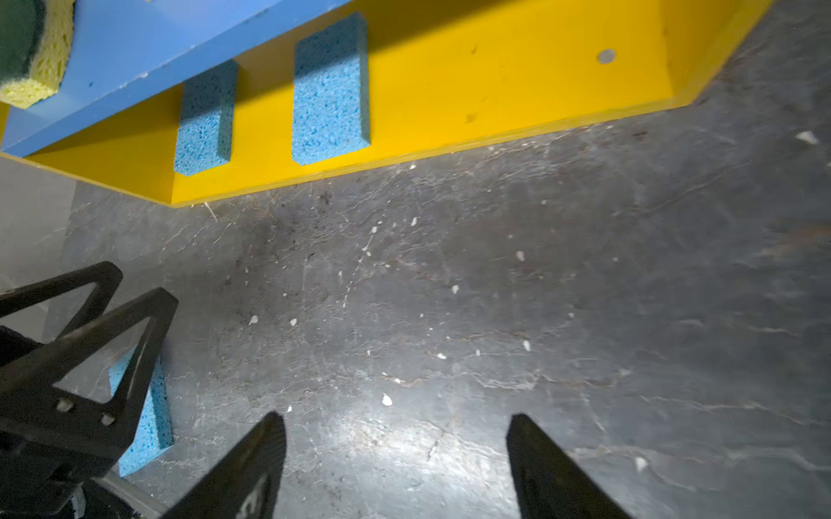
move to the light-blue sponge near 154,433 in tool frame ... left by 26.4 cm, down by 20.5 cm and forward by 13.6 cm
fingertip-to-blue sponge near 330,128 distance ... 23.4 cm
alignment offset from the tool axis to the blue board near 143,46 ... left by 14.8 cm and up by 11.6 cm
